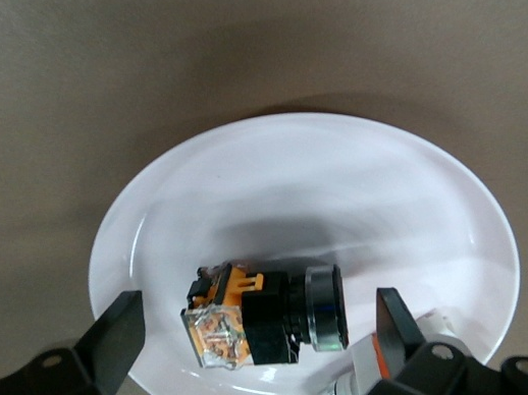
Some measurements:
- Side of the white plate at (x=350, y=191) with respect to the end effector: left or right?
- Should be right.
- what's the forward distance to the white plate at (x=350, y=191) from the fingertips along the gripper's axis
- Looks like 0.007 m.
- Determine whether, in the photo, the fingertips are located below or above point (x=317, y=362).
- The fingertips appear above point (x=317, y=362) in the photo.
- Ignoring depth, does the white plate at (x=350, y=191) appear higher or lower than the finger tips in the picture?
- The white plate at (x=350, y=191) is higher in the picture.
